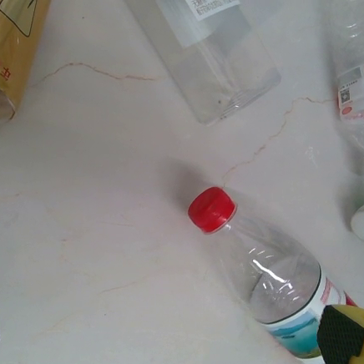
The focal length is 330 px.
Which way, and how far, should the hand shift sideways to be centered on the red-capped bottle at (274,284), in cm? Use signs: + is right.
+10.2

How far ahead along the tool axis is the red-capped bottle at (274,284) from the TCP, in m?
0.148

